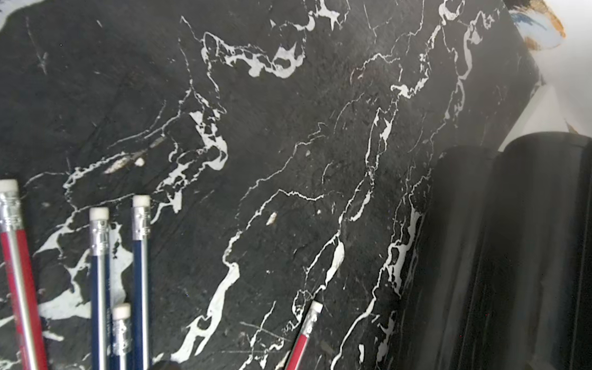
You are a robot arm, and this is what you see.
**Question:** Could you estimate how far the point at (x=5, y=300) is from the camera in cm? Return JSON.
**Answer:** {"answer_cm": 16.1}

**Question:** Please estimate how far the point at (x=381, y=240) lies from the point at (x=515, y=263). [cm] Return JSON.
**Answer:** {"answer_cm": 9.9}

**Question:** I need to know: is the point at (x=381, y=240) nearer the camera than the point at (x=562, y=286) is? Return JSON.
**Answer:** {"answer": false}

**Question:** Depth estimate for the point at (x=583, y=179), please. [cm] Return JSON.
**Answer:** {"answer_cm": 16.8}

